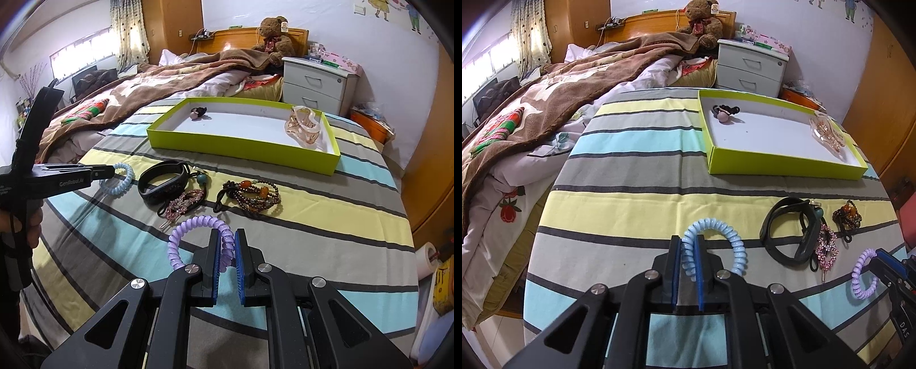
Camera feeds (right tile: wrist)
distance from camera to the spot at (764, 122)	242 millimeters.
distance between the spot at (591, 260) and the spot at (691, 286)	84 millimeters.
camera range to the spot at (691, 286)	115 millimeters.
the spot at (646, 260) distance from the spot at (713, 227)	59 millimeters.
